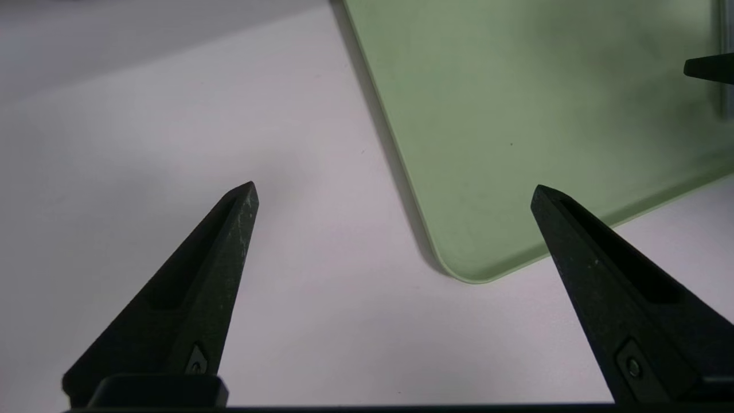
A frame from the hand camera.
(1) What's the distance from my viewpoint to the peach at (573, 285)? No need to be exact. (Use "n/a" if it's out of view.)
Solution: n/a
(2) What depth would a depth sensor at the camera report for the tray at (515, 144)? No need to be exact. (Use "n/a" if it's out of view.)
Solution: 28 centimeters
